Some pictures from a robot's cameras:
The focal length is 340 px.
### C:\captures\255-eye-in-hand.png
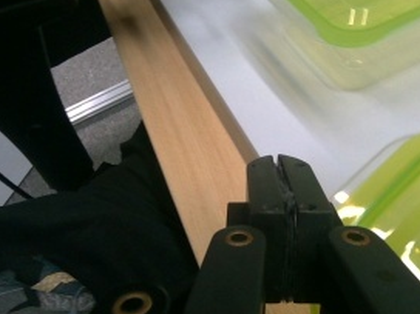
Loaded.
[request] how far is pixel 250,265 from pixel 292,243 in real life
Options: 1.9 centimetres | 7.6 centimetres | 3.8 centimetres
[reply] 1.9 centimetres
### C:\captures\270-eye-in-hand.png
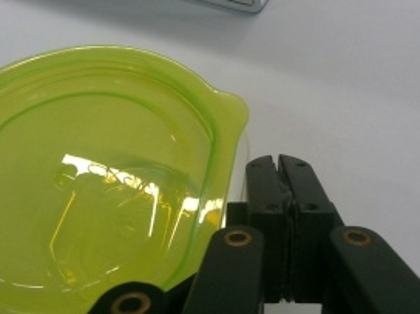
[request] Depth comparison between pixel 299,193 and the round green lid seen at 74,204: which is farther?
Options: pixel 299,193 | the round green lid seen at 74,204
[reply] the round green lid seen at 74,204
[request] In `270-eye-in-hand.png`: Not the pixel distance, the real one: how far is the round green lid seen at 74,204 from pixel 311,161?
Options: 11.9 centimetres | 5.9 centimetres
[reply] 11.9 centimetres
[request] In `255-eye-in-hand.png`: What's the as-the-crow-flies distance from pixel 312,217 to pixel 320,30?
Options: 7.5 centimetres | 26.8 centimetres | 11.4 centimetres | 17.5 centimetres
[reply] 11.4 centimetres
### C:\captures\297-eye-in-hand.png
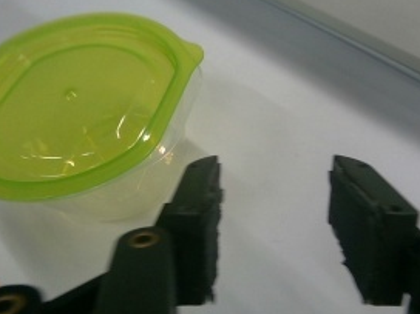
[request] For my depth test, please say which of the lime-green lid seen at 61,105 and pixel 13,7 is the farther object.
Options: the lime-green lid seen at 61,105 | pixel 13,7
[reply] pixel 13,7
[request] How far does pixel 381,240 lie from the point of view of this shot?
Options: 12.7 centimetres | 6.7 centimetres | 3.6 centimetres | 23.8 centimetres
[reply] 6.7 centimetres
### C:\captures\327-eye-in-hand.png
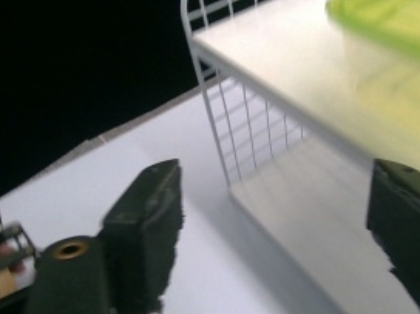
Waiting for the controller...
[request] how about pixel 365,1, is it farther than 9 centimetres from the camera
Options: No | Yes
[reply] Yes
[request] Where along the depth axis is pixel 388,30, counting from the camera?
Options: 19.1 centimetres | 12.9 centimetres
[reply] 12.9 centimetres
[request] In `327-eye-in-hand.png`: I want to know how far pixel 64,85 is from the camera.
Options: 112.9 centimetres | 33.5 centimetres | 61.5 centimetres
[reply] 112.9 centimetres
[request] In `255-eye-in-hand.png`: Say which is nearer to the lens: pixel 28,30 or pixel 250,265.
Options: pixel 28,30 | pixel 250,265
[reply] pixel 250,265
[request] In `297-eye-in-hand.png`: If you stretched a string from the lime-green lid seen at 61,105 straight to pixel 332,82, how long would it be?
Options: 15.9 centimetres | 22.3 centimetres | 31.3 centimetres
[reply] 15.9 centimetres
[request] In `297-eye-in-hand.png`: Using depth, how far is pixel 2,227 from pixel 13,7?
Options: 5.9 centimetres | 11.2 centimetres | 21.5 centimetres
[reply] 21.5 centimetres
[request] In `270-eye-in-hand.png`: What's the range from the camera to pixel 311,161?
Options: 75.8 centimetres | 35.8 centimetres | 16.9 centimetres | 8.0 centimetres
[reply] 16.9 centimetres
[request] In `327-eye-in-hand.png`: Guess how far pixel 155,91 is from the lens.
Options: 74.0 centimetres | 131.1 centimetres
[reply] 131.1 centimetres
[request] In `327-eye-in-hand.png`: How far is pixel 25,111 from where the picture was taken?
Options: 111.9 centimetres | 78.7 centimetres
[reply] 111.9 centimetres
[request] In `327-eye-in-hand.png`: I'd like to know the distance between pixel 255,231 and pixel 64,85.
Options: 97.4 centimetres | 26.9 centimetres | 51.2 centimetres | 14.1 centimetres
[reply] 97.4 centimetres
